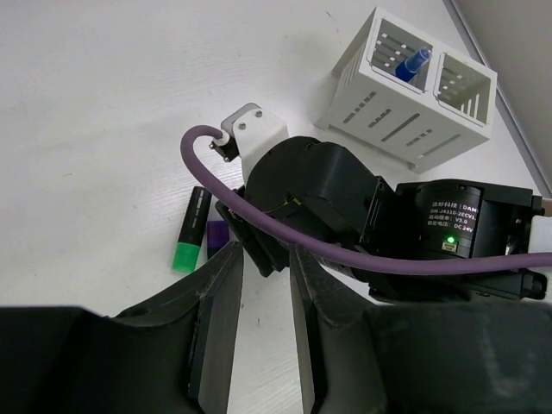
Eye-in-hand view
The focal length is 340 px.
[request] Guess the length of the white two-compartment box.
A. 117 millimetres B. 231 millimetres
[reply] B
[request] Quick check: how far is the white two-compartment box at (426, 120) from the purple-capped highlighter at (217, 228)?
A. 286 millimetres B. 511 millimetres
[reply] A
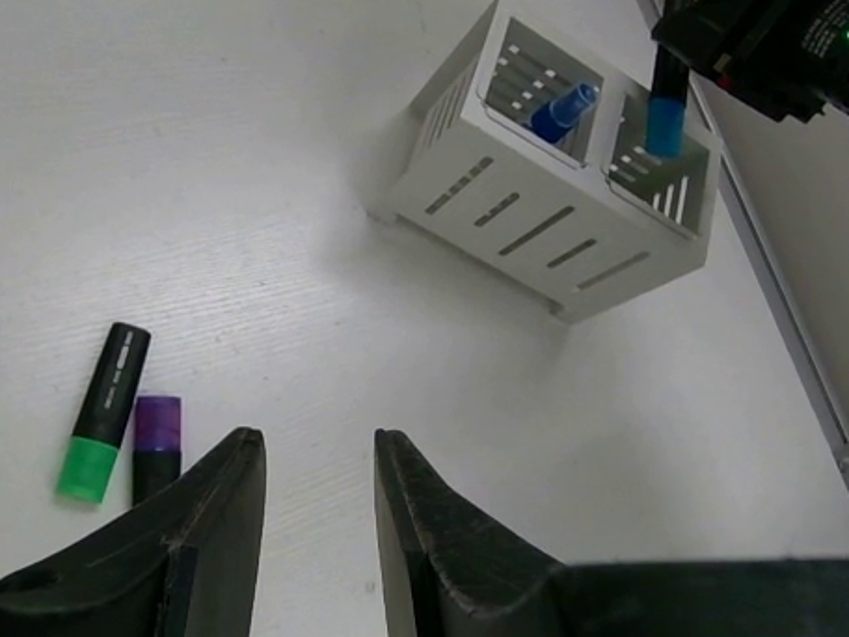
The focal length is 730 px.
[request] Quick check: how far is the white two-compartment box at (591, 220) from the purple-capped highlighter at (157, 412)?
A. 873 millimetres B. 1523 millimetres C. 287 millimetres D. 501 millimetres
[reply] C
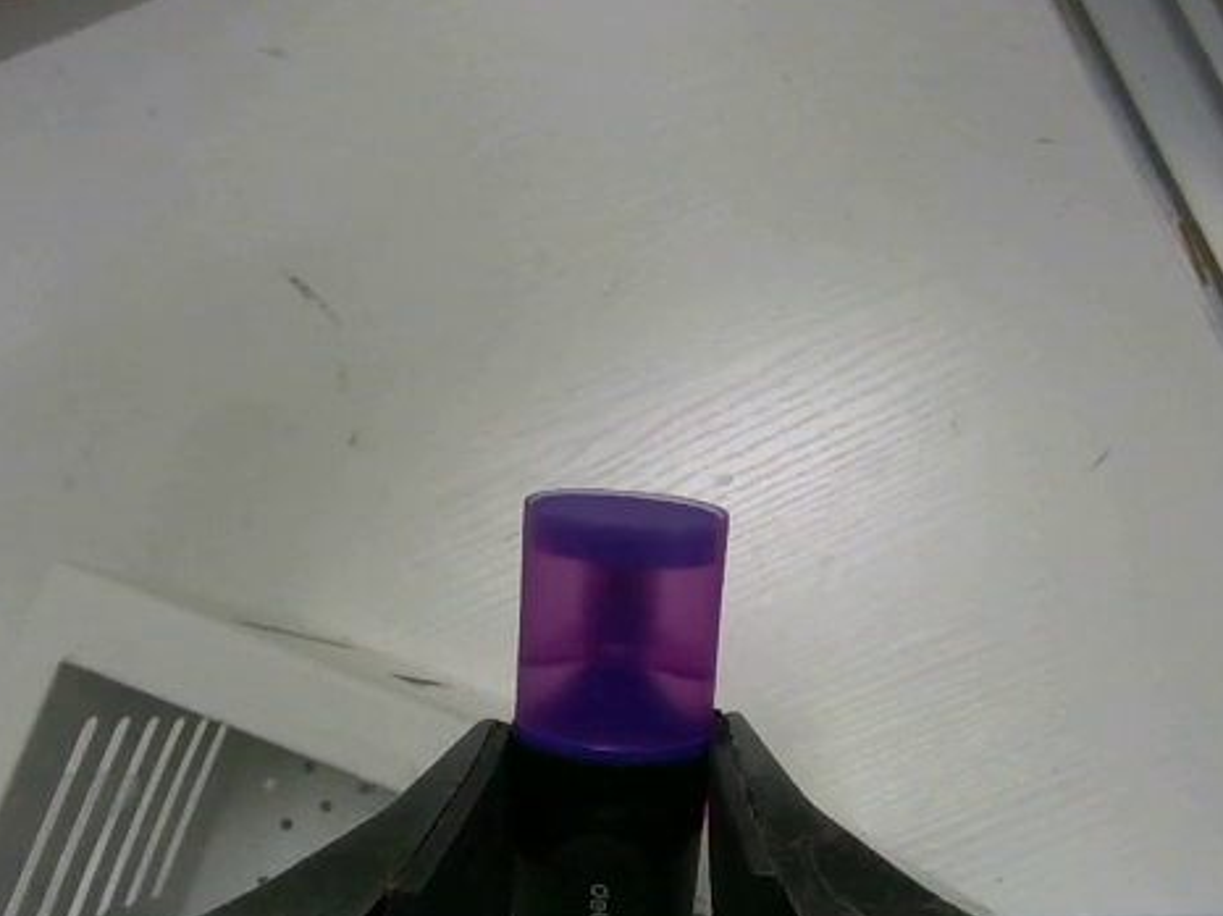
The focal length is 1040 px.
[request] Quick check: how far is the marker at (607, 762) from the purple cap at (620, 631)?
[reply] 17 millimetres
